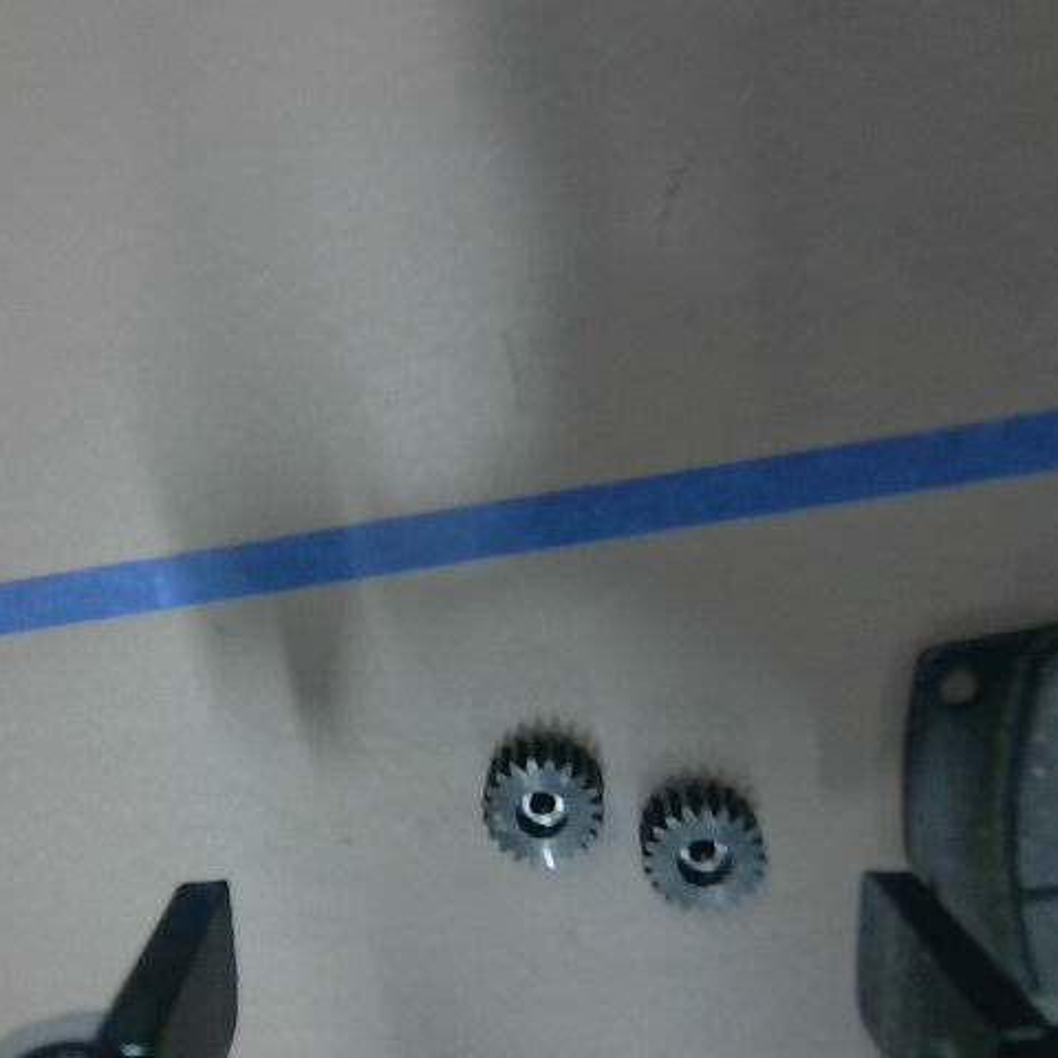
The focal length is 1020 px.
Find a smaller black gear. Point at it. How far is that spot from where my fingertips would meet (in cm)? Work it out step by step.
Where the fingertips would meet: pixel (539, 899), depth ≈ 16.0 cm
Smaller black gear: pixel (702, 838), depth ≈ 20.0 cm
Forward = object depth - fingertip depth = 20.0 - 16.0 = 4.0 cm
Right of the fingertips ≈ 3.5 cm
Down from the fingertips ≈ 0.2 cm
Straight-line distance = sqrt(forward^2 + right^2 + down^2) = sqrt(4.0^2 + 3.5^2 + 0.2^2) = 5.3 cm
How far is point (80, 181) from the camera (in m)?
0.187
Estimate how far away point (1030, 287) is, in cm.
17.6
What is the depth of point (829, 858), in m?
0.205
